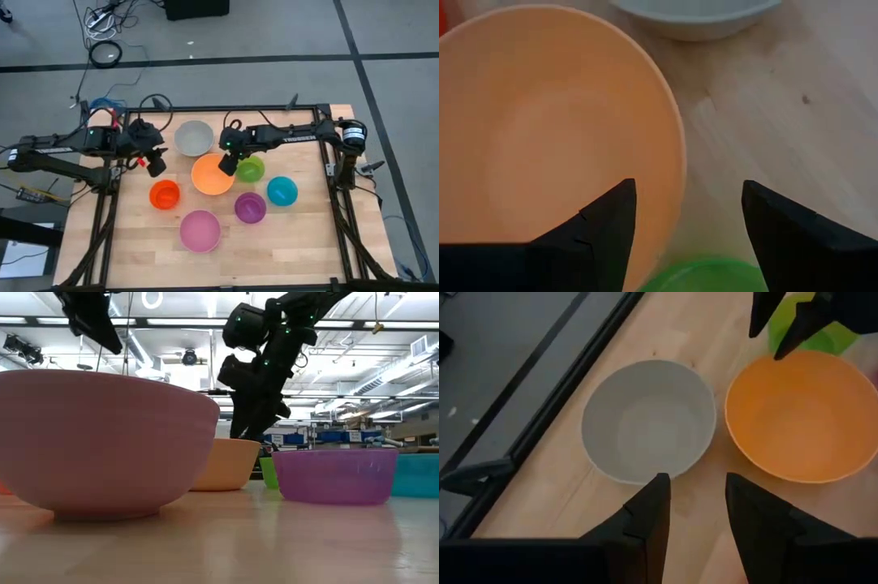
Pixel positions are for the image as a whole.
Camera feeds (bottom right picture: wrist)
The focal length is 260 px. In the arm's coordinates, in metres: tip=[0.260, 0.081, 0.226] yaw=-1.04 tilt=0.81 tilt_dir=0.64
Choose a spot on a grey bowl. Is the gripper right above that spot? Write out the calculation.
Grey bowl: pixel (648, 422)
Going straight down, the gripper lands at: (709, 540)
Gap right in the image ≈ -0.078 m
Gap up in the image ≈ 0.160 m
Image right, in the arm's axes = (cos(yaw), sin(yaw)) = (cos(-1.04), sin(-1.04)) = (0.506, -0.862)
Image up, in the arm's axes = (-sin(yaw), cos(yaw)) = (0.862, 0.506)
Move = gap right × image right + gap up × image up = -0.078 × (0.506, -0.862) + 0.160 × (0.862, 0.506) = (0.098, 0.148) m
Target = tip + move = (0.260, 0.081) + (0.098, 0.148) = (0.358, 0.229) m
Distance to move = √(0.098² + 0.148²) = 0.178 m
Lined up (within 0.02 m)? 0.178 ≥ 0.02, so no
